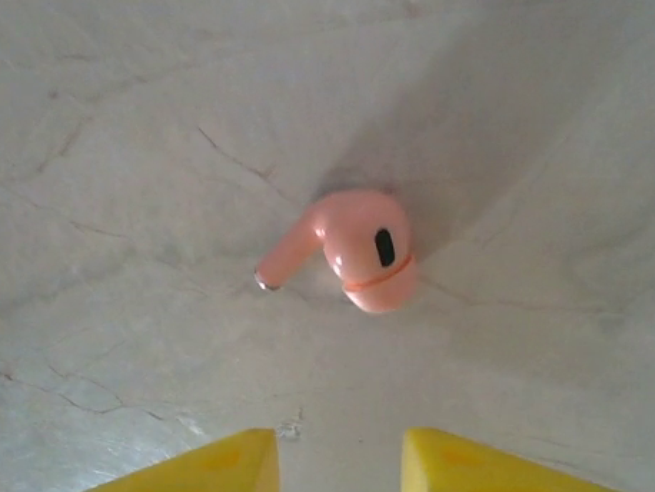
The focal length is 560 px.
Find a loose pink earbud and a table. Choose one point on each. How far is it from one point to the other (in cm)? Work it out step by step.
Loose pink earbud: at (351, 251), depth ≈ 9.8 cm
Table: at (52, 73), depth ≈ 11.4 cm
Offset in the image plane ≈ 7.0 cm
Depth offset = 11.4 − 9.8 = 1.6 cm
Total distance = √(offset in the image plane² + depth offset²) = √(7.0² + 1.6²) = 7.2 cm
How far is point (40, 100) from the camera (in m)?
0.118
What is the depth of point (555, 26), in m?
0.081
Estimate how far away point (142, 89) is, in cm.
10.8
